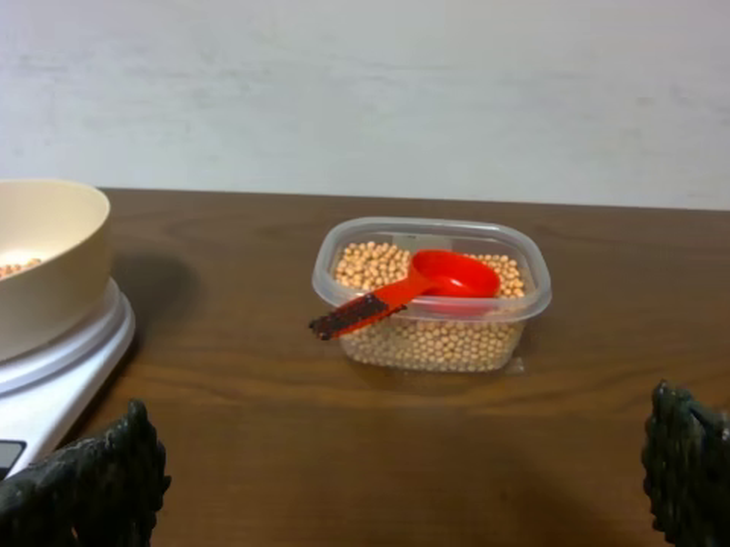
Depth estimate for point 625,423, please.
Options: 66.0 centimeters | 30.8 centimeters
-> 30.8 centimeters
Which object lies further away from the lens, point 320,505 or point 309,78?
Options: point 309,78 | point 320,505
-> point 309,78
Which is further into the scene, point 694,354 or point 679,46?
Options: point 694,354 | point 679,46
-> point 679,46
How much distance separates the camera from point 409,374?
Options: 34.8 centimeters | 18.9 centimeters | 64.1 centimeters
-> 34.8 centimeters
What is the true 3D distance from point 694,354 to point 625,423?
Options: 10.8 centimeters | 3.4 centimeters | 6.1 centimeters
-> 10.8 centimeters
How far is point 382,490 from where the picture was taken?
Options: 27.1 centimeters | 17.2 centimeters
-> 27.1 centimeters
